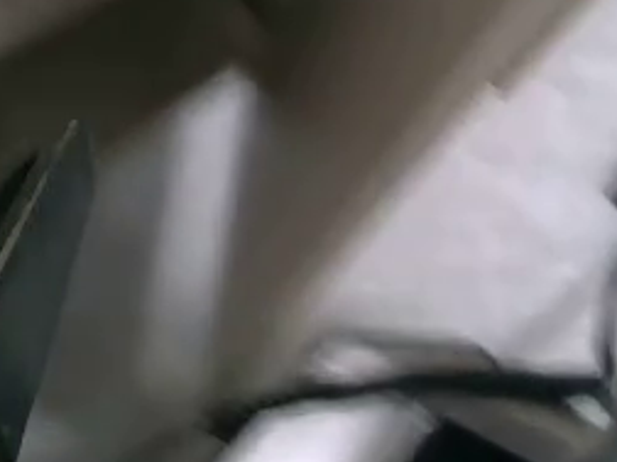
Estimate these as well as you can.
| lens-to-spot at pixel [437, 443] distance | 25.2 inches |
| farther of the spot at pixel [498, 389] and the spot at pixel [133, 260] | the spot at pixel [133, 260] |
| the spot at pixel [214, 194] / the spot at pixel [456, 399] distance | 15.5 inches |
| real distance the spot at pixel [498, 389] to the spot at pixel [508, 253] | 17.2 inches |
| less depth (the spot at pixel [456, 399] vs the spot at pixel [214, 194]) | the spot at pixel [456, 399] |
